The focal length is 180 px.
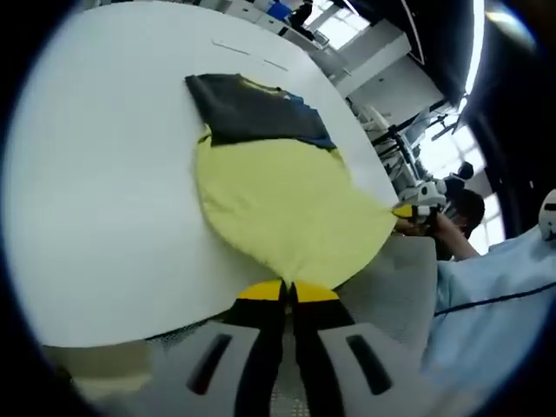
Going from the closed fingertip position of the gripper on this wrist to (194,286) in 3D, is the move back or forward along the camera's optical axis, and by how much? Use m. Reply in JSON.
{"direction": "forward", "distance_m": 0.023}

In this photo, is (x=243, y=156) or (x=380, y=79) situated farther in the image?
(x=380, y=79)

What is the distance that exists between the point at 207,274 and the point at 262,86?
1.296 feet

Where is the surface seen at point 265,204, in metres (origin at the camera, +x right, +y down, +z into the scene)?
(-0.025, 0.001, 0.222)

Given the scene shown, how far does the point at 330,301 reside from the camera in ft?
0.280

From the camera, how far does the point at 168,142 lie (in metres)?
0.183

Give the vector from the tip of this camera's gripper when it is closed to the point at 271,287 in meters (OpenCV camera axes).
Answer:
(-0.006, 0.001, -0.021)

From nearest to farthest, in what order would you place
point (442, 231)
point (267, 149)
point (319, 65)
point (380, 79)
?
1. point (267, 149)
2. point (442, 231)
3. point (319, 65)
4. point (380, 79)

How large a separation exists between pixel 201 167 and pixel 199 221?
0.212 feet

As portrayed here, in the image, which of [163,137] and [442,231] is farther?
[442,231]

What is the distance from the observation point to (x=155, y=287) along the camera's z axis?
0.122 m

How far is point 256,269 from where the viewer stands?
0.648 ft

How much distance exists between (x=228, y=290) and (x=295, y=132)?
0.976 feet

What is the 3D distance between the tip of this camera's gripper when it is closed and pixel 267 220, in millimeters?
96

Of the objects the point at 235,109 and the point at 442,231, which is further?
the point at 442,231

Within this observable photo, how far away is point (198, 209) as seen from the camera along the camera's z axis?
182mm

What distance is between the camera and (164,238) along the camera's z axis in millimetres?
147

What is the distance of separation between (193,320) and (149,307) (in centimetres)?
4.4

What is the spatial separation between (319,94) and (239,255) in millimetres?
670

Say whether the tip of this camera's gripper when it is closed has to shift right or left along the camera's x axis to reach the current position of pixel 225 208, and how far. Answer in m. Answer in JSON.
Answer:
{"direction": "left", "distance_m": 0.063}

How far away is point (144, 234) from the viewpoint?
0.134 meters

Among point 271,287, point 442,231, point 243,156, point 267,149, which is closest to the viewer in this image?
point 271,287

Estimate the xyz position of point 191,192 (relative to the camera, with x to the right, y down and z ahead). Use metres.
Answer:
(-0.105, -0.012, 0.184)

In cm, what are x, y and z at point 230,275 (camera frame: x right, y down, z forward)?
(-5.9, 7.6, 17.6)

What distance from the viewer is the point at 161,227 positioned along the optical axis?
0.149 metres

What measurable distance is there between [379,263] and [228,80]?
0.433 metres

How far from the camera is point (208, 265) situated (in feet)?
0.546
